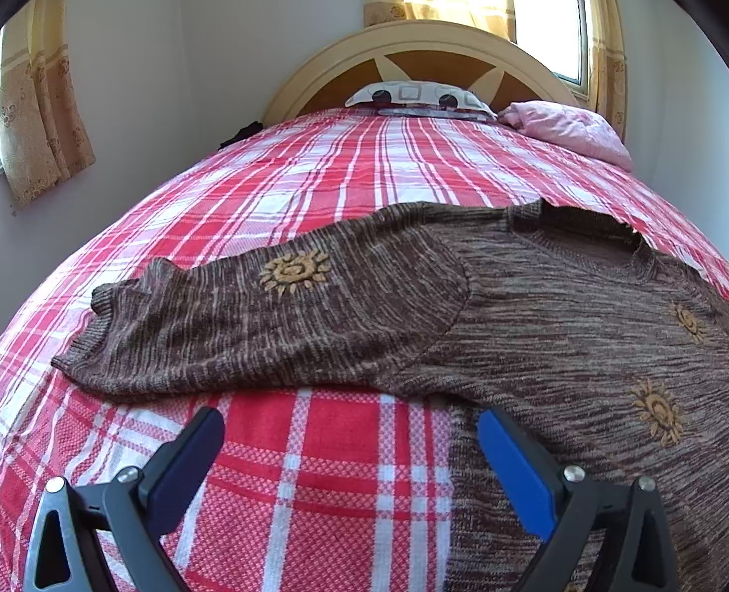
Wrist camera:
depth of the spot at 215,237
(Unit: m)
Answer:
0.289 meters
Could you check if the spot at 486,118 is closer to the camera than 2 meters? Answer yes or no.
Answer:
yes
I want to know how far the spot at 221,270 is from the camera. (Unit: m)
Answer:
0.233 meters
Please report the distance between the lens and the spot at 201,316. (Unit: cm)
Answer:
17.6 centimeters
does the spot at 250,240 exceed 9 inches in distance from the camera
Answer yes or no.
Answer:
yes
